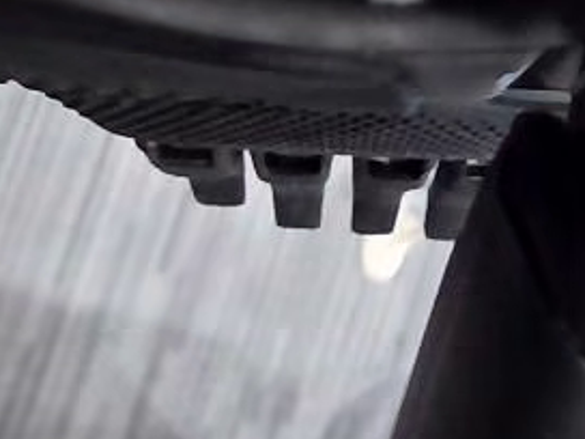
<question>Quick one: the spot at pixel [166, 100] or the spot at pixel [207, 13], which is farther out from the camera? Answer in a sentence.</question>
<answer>Of the spot at pixel [207, 13] and the spot at pixel [166, 100], the one farther from the camera is the spot at pixel [166, 100].</answer>
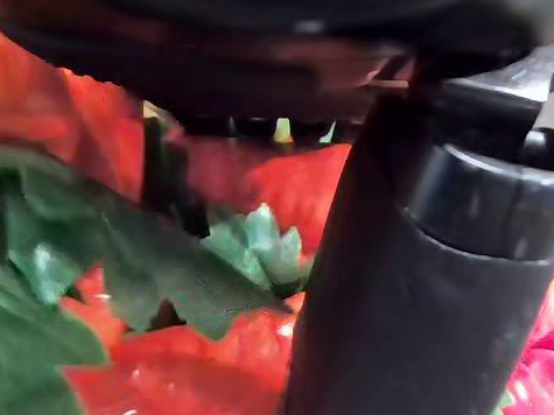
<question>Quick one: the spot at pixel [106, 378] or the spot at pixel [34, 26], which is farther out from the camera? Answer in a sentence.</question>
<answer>Of the spot at pixel [34, 26] and the spot at pixel [106, 378], the one farther from the camera is the spot at pixel [106, 378].</answer>
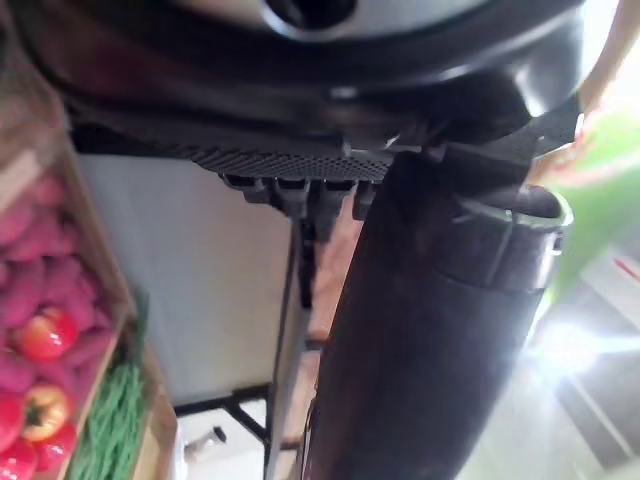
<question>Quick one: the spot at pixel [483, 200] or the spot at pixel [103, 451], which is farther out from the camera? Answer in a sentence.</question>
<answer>Of the spot at pixel [103, 451] and the spot at pixel [483, 200], the one farther from the camera is the spot at pixel [103, 451].</answer>
